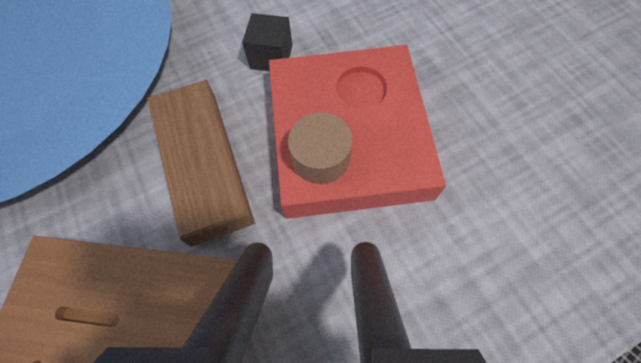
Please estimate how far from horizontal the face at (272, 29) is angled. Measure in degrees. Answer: approximately 0 deg
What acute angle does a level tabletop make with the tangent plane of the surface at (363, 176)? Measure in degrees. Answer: approximately 0 deg
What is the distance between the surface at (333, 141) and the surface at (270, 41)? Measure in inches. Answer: approximately 4 in
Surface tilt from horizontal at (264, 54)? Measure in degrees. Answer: approximately 90 deg
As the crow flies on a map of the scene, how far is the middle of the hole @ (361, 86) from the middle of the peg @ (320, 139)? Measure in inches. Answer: approximately 2 in
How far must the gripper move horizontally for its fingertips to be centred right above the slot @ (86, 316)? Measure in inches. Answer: approximately 4 in
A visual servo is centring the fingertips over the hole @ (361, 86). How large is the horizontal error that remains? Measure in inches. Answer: approximately 4 in
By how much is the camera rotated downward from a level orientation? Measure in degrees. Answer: approximately 67 deg
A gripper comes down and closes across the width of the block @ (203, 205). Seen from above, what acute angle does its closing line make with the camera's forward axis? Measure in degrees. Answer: approximately 69 deg
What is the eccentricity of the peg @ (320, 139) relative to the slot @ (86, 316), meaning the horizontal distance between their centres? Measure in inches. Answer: approximately 5 in
